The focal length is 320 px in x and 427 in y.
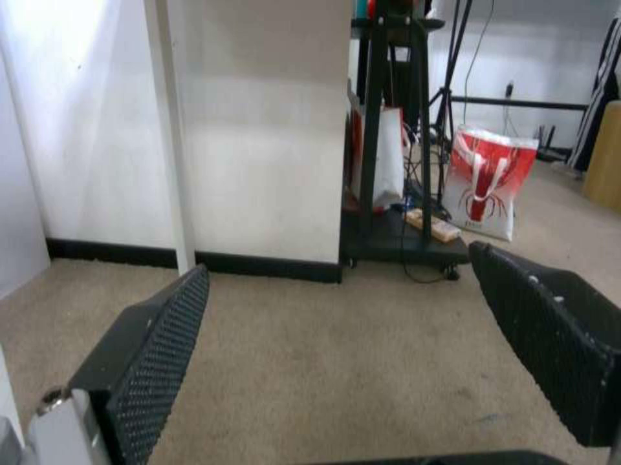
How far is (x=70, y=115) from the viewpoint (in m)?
0.852

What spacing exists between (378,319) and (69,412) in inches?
31.89

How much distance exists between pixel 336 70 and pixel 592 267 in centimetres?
108.8

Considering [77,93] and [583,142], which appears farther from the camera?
[583,142]

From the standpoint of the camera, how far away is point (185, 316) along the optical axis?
9.7cm

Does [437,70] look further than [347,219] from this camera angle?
Yes

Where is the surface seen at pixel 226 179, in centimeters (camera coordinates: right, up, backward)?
(-24.4, 12.4, -87.8)

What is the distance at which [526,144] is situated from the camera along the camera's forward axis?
1.164m

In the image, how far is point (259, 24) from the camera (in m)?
0.755

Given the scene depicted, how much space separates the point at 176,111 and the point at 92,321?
0.442 meters

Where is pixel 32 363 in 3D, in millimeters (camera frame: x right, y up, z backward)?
(-597, -198, -655)

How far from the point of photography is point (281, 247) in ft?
3.054

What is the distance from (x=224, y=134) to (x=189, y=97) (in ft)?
0.368

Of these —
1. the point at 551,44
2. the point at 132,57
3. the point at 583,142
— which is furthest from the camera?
the point at 551,44

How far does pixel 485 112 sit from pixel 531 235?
1725 millimetres

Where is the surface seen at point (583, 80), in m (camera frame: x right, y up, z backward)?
(2.268, 1.006, -2.618)

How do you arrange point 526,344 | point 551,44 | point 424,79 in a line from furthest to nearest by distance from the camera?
point 551,44, point 424,79, point 526,344

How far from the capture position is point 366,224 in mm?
1009

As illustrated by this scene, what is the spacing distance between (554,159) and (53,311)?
3326 mm

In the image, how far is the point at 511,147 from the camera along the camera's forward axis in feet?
3.889

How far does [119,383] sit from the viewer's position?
67 mm

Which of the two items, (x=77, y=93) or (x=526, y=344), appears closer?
(x=526, y=344)

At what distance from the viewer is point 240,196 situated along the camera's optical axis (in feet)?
2.920
